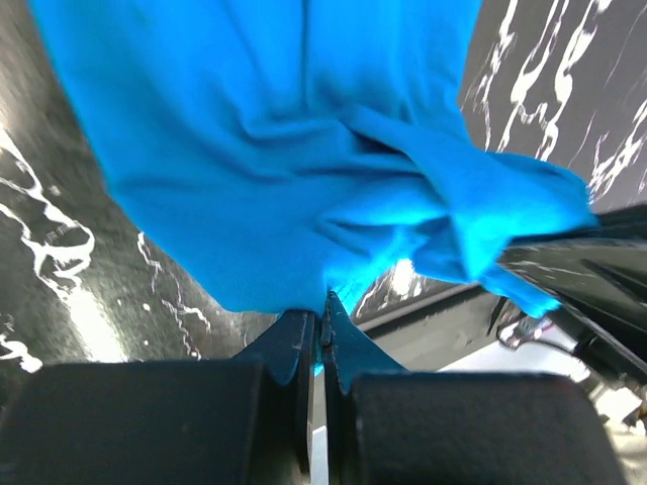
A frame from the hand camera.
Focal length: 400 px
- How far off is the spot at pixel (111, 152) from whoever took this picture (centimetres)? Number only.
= 15.9
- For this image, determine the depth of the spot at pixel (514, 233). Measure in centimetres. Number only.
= 15.8
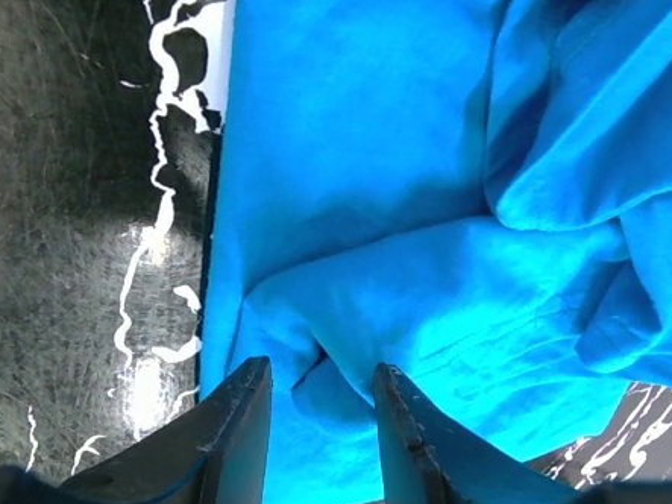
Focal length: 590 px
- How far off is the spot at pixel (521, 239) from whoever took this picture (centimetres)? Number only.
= 17.5
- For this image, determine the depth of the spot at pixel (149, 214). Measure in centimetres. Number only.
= 15.3
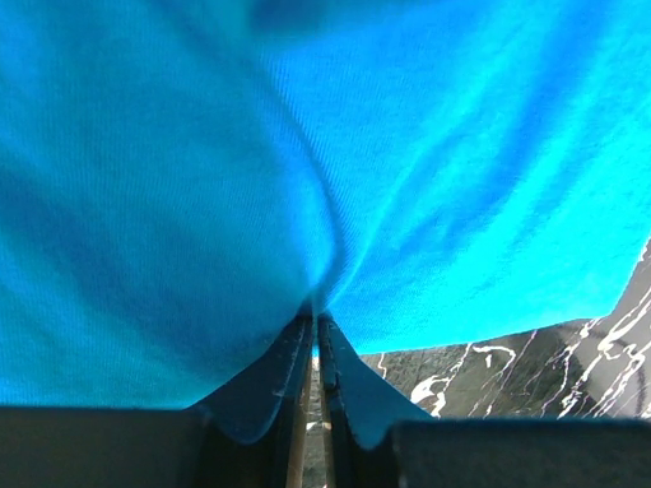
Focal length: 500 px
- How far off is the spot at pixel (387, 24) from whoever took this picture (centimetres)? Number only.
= 8.4
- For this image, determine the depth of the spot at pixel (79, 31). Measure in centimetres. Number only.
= 7.0
